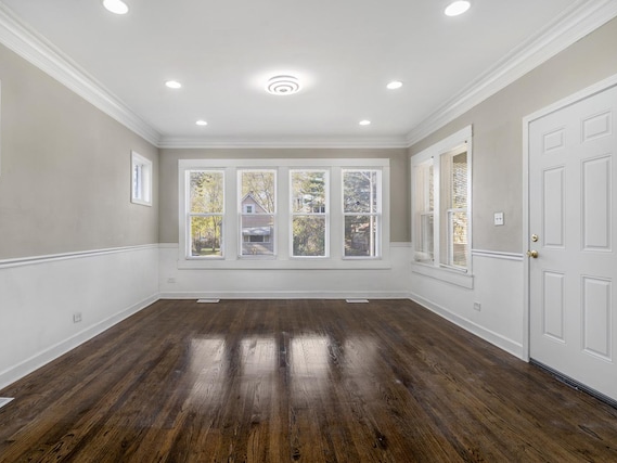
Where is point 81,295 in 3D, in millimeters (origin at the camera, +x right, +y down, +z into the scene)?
(-2417, 681, 3485)

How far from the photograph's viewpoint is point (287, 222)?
5.79 meters

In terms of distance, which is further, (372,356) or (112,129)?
(112,129)

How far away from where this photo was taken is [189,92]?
3819 millimetres

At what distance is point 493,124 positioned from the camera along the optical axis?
11.7 feet

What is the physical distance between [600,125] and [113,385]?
13.3 feet

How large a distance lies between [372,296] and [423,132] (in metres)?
2.81

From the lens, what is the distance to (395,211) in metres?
5.90

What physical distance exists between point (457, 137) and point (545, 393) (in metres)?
2.96

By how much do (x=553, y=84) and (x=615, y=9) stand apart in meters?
0.60

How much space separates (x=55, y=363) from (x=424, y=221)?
500 cm

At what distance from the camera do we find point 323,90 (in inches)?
151

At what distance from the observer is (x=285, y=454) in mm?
1765

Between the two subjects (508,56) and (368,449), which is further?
(508,56)

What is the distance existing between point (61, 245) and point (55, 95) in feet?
4.67

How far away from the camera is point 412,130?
215 inches

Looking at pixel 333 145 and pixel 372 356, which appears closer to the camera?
pixel 372 356

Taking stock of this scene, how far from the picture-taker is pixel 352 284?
5.83m

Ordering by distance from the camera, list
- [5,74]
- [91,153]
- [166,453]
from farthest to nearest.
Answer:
[91,153], [5,74], [166,453]

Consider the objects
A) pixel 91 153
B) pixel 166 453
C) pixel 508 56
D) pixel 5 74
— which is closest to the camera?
pixel 166 453

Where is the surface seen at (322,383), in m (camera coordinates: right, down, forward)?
(0.11, 1.18, 2.60)

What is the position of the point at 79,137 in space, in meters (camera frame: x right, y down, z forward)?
(-2.43, -1.00, 3.47)

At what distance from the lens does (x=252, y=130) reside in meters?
5.30
